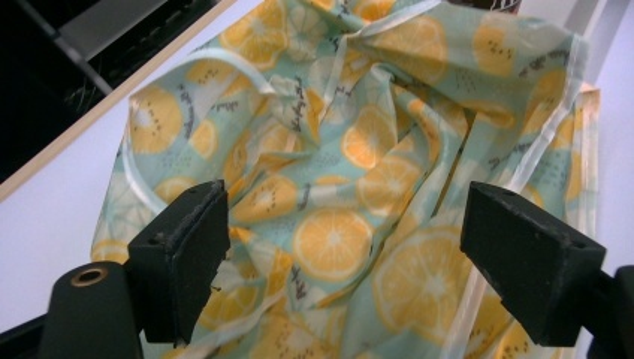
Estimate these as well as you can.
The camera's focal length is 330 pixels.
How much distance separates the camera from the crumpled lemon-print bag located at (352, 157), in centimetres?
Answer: 24 cm
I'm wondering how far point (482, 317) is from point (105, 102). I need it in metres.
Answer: 0.45 m
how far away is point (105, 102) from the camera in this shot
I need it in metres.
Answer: 0.40 m
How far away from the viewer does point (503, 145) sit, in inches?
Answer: 7 in
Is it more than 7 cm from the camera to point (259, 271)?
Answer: Yes
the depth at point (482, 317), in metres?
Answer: 0.12 m
